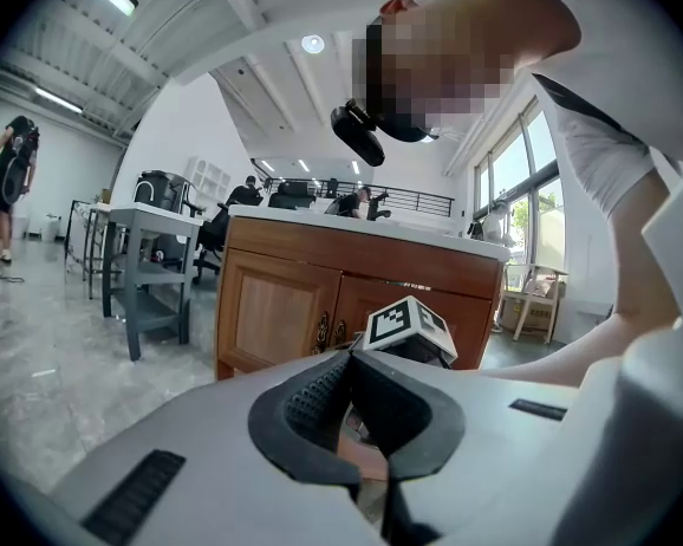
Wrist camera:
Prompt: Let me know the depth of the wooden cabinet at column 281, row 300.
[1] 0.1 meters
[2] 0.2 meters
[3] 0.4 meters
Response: [3] 0.4 meters

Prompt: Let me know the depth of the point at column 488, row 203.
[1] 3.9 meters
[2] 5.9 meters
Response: [1] 3.9 meters

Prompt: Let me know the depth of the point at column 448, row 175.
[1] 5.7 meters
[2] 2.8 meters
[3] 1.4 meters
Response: [1] 5.7 meters

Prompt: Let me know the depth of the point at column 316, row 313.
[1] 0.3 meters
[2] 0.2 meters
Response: [1] 0.3 meters

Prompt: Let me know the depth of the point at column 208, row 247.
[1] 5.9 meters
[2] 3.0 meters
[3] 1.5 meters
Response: [3] 1.5 meters

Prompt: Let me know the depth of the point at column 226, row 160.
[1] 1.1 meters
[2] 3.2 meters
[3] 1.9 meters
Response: [2] 3.2 meters

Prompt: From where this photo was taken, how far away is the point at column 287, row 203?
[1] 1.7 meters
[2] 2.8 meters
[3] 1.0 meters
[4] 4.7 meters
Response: [1] 1.7 meters

